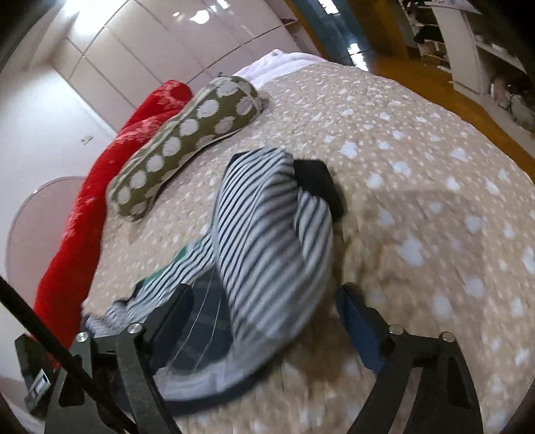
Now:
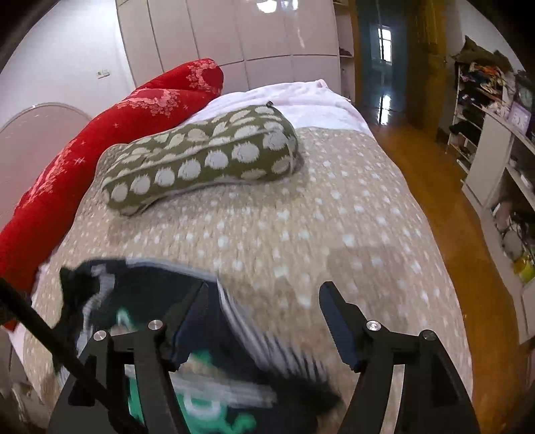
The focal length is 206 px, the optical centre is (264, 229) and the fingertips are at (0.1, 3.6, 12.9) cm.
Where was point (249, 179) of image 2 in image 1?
[226, 132]
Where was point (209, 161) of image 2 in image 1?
[183, 131]
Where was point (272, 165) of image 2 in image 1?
[235, 109]
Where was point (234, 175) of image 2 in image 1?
[211, 134]
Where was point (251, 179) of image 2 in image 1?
[227, 131]
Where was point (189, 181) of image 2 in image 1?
[175, 156]
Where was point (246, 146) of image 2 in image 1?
[206, 104]
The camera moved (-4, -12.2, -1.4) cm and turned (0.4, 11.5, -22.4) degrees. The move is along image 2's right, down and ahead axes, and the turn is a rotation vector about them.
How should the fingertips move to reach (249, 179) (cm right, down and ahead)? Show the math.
Match in image 1: (226, 132)
Lens distortion: too large to triangulate
Depth by eye ≈ 34.7 cm
Right of the camera ≈ -2.5 cm
Down from the camera ≈ -8.6 cm
Offset = (right, down, depth) - fingertips = (-2.5, -8.6, 34.7) - (0.1, 3.6, 12.9) = (-2.6, -12.2, 21.8) cm
If I closed now, would that point be between the fingertips? no
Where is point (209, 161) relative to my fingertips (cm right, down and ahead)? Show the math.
Match in image 1: (183, 131)
Lens distortion: too large to triangulate
Depth by eye ≈ 31.5 cm
Right of the camera ≈ -8.9 cm
Down from the camera ≈ -11.2 cm
Offset = (right, down, depth) - fingertips = (-8.9, -11.2, 31.5) - (0.1, 3.6, 12.9) = (-9.0, -14.8, 18.6) cm
If I closed now, would that point be between the fingertips? no
